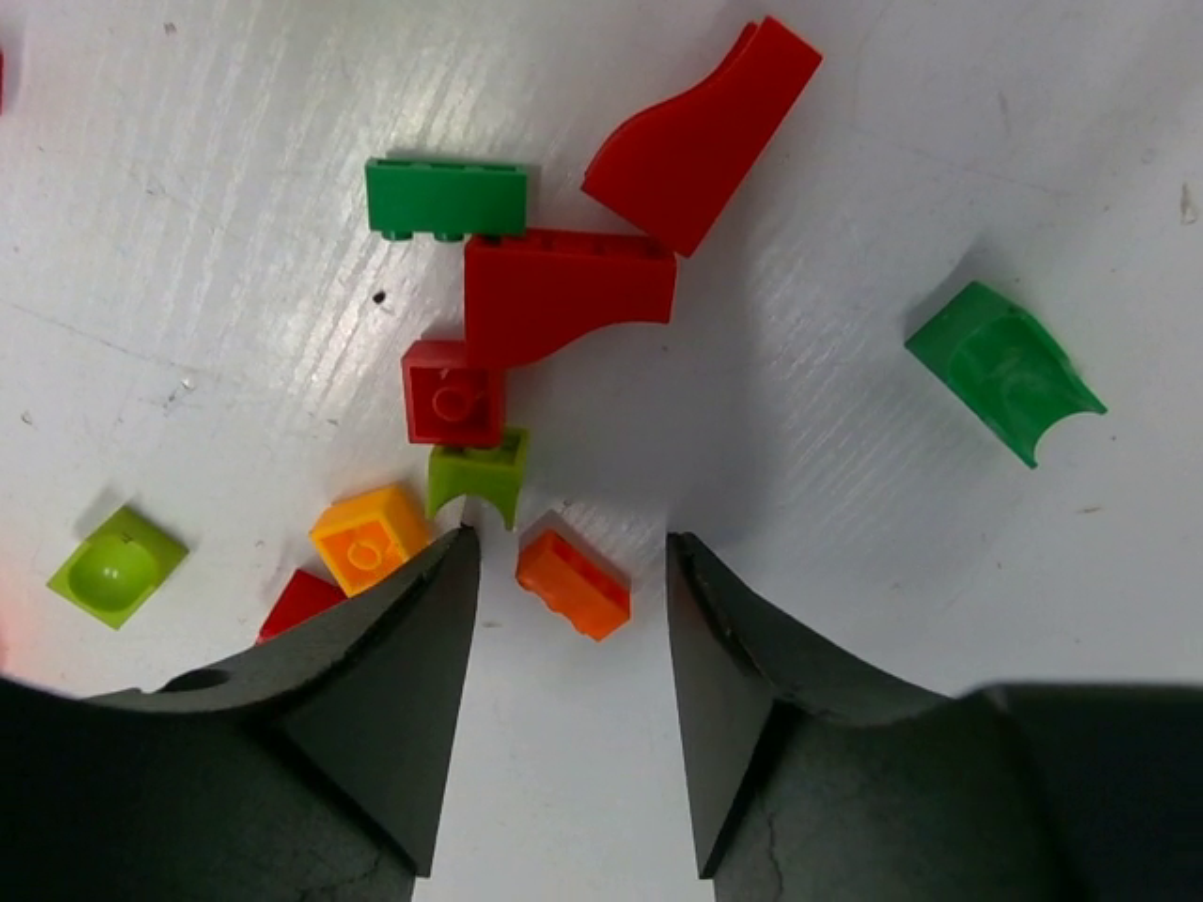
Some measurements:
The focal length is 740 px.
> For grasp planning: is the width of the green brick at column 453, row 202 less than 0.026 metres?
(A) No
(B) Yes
(B)
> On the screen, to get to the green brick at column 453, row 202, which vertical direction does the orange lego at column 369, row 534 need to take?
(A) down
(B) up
(B)
